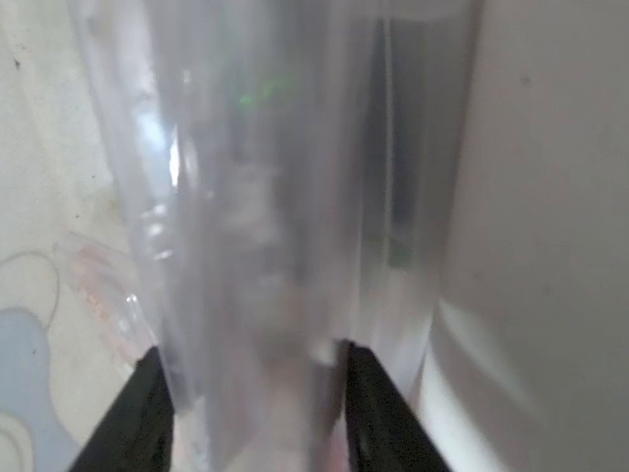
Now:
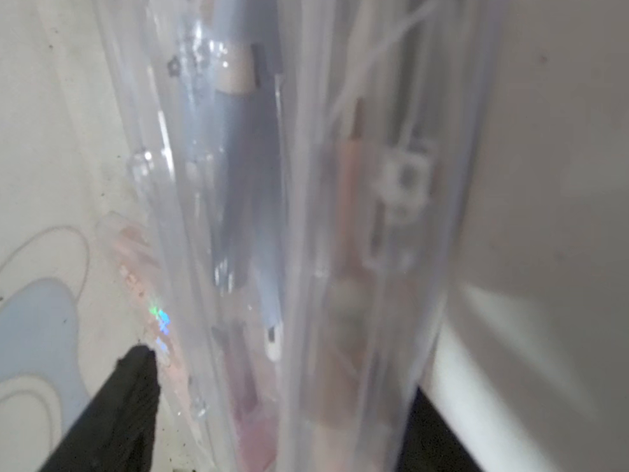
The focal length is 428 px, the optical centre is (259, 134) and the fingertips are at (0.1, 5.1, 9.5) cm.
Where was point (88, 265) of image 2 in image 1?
[58, 291]
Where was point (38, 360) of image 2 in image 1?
[5, 396]
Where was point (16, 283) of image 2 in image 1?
out of view
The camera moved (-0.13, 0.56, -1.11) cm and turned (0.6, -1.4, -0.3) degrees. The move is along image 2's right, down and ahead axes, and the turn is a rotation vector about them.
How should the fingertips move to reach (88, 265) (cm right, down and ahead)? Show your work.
In image 1: (58, 291)
Lens distortion: small
Without the rotation = (58, 291) rotated by (-0.6, 1.4, 0.3) degrees = (69, 293)
Disparity in y = 293 - 265 = 28 px
Pixels from centre = 293 - 134 = 159 px
Depth = (focal length * move down - pixels from centre * move ahead) / disparity = (428 * 0.56 - 159 * (-1.11)) / 28 = (239.68 - (-176.49)) / 28 = 416.17 / 28 = 14.9 cm
Right of the camera: about -6.0 cm
Down from the camera: about 4.3 cm
From the fingertips = (right, down, depth) - fingertips = (-6.0, 4.3, 14.9) - (0.1, 5.1, 9.5) = (-6.1, -0.8, 5.4) cm
Between the fingers? no
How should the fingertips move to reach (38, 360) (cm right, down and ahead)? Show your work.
In image 1: (5, 396)
Lens distortion: small
Without the rotation = (5, 396) rotated by (-0.6, 1.4, 0.3) degrees = (16, 397)
Disparity in y = 397 - 360 = 37 px
Pixels from centre = 397 - 134 = 263 px
Depth = (focal length * move down - pixels from centre * move ahead) / disparity = (428 * 0.56 - 263 * (-1.11)) / 37 = (239.68 - (-291.93)) / 37 = 531.61 / 37 = 14.4 cm
Right of the camera: about -7.4 cm
Down from the camera: about 7.1 cm
From the fingertips = (right, down, depth) - fingertips = (-7.4, 7.1, 14.4) - (0.1, 5.1, 9.5) = (-7.5, 2.0, 4.9) cm
Between the fingers? no
